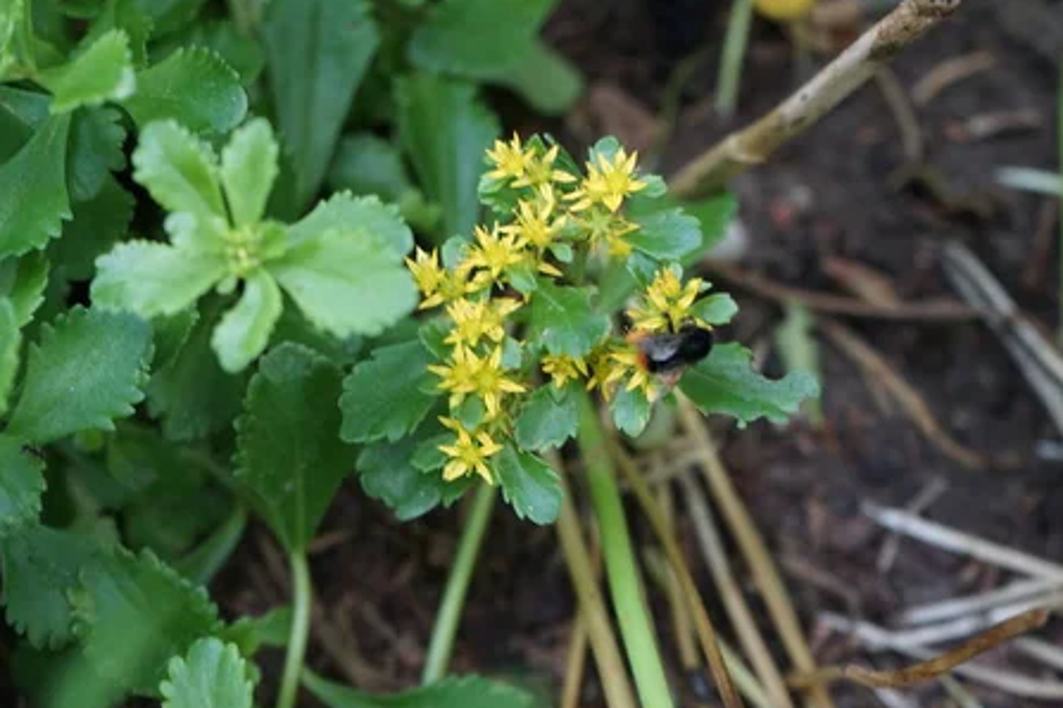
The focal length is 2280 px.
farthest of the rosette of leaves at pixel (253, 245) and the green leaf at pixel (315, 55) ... the green leaf
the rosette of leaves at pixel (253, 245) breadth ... 4.4 cm
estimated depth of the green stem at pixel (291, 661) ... 40.4 cm
